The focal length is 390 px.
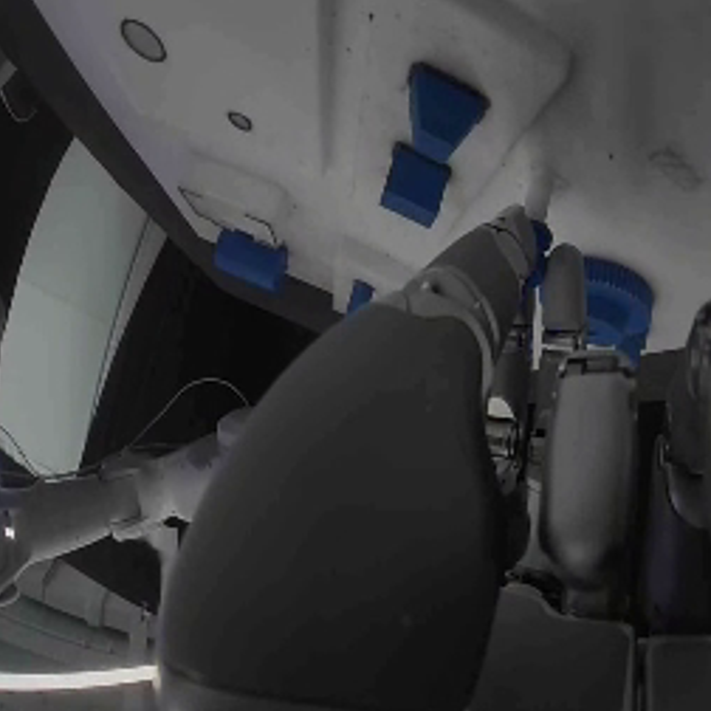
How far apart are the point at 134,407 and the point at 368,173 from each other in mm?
1942

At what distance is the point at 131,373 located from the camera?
1.782m

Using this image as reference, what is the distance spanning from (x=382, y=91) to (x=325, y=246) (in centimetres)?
19.5

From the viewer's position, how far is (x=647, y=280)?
0.482ft

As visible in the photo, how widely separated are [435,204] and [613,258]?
0.287 ft

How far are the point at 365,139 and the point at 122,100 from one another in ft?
0.554

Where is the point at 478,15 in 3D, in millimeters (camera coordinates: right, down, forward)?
(27, -66, 76)

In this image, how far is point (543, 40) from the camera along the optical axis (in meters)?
0.077

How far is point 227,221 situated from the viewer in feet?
0.894

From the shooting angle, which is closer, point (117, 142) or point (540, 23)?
point (540, 23)

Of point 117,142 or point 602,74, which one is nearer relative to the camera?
point 602,74

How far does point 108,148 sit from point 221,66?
9.77 inches

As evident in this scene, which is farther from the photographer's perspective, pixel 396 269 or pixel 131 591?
pixel 131 591

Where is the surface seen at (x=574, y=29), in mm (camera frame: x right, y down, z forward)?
(52, -67, 73)

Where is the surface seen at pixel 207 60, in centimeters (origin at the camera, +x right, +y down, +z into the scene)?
(-6.1, -9.0, 13.1)

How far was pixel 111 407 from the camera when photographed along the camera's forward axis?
1.770 m

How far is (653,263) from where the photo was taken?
135mm

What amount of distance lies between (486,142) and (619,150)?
44 millimetres

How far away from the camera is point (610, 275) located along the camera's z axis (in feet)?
0.490

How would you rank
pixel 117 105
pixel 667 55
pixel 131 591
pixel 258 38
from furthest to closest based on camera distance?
pixel 131 591
pixel 117 105
pixel 258 38
pixel 667 55

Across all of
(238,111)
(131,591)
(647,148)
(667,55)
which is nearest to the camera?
(667,55)

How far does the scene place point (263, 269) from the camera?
1.100 feet

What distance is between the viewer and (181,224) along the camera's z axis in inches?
17.64
